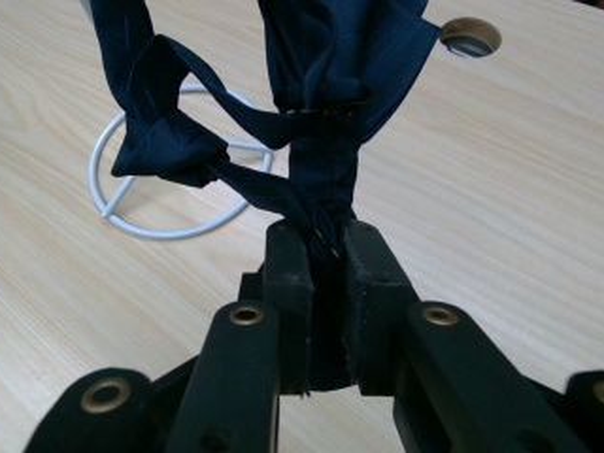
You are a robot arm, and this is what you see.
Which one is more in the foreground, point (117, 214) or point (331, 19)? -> I'd say point (331, 19).
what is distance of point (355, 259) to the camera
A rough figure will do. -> Around 0.08 m.
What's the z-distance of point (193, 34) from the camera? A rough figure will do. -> The camera is 0.36 m from point (193, 34).
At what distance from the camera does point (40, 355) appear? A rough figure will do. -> Around 0.24 m.
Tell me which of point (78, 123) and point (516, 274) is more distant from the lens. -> Point (78, 123) lies farther out.
